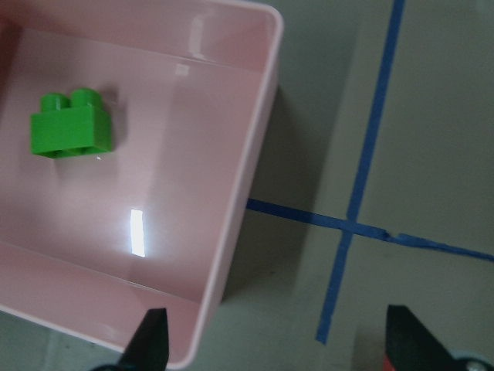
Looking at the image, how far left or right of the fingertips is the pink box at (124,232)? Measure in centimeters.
Left: 13.1 centimeters
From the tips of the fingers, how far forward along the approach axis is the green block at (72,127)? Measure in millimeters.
169 millimeters
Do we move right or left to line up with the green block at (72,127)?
Left
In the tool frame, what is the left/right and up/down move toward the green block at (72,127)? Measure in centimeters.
Left: 16.8 centimeters; up: 9.1 centimeters
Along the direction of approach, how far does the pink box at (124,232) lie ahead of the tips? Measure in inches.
7.2 inches
